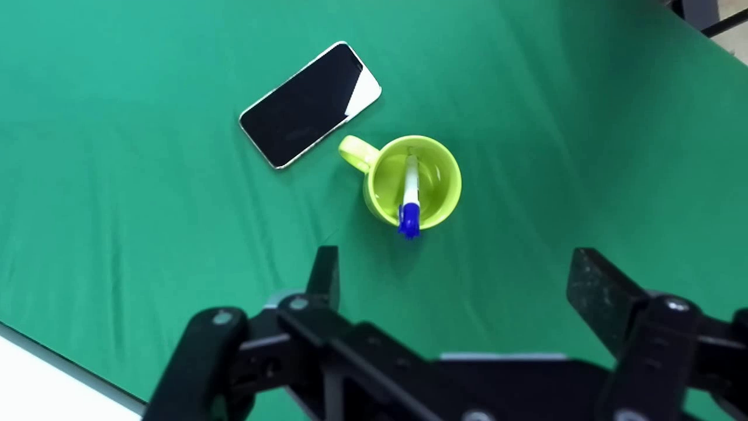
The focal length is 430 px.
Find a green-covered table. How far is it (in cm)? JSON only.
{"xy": [176, 234], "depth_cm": 45.7}
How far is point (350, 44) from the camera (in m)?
0.48
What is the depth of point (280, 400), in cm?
46.7
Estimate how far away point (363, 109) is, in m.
0.48
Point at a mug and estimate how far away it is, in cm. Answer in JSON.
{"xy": [450, 187], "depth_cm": 40.9}
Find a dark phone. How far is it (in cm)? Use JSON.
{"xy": [307, 105], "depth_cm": 46.6}
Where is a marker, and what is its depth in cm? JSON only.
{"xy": [411, 190], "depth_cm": 40.5}
